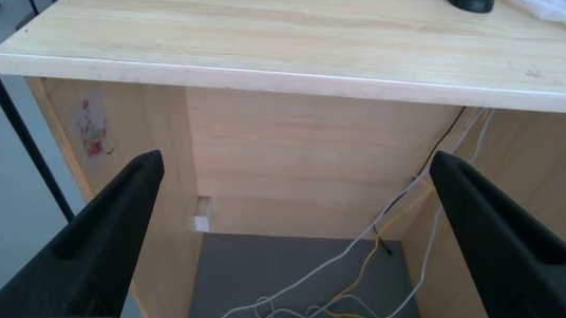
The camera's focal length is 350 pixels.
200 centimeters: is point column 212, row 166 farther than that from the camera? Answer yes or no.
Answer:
no
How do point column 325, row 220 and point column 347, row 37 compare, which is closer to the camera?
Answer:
point column 347, row 37
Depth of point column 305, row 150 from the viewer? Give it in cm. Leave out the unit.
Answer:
99.2
